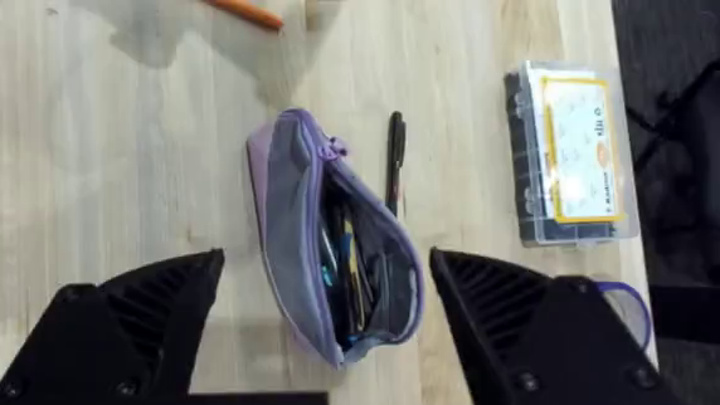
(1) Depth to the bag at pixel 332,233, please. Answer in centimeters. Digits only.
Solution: 40.3
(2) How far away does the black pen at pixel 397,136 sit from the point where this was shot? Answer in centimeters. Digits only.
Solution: 46.2
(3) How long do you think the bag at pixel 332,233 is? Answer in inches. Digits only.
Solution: 8.2
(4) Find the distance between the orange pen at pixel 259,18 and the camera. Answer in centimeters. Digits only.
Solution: 43.4
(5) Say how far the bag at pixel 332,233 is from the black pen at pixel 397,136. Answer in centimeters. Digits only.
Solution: 13.1
